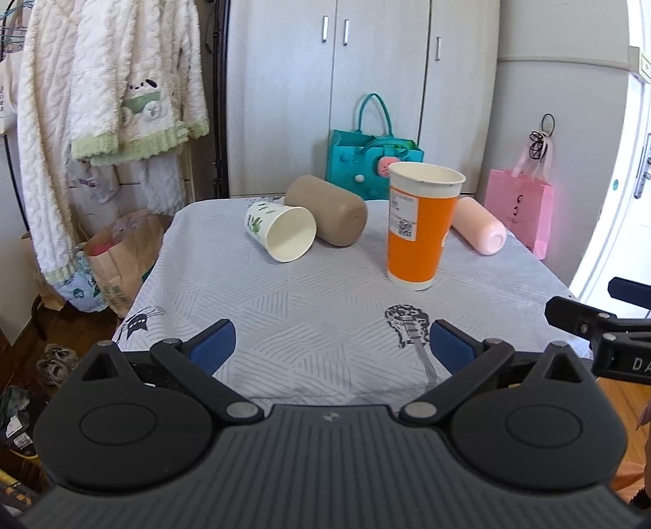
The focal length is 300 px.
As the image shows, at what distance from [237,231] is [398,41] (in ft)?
2.915

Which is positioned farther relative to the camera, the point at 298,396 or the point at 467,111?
the point at 467,111

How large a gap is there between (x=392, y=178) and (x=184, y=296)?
0.246 m

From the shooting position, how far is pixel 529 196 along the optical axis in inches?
32.26

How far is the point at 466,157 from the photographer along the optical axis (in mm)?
1127

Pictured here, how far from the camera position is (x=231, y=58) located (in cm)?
77.3

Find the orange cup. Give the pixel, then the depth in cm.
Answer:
(421, 228), 29.0 cm

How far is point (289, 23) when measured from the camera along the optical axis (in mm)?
749

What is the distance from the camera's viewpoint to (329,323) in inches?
11.04

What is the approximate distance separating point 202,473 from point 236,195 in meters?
1.050

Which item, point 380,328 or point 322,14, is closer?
point 380,328

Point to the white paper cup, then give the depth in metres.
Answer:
(285,232), 0.361 metres

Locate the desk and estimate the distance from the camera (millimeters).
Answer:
(325, 293), 320 millimeters

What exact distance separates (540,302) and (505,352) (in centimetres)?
33.2

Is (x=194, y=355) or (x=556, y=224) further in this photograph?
(x=556, y=224)

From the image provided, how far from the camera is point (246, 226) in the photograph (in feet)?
1.299

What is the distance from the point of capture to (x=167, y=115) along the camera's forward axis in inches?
23.41

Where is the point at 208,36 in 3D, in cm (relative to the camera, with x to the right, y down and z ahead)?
(-48.7, -86.6, 92.3)

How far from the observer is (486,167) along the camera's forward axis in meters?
1.145

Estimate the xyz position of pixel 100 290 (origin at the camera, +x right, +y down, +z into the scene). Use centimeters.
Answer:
(-78.6, 13.3, 81.8)
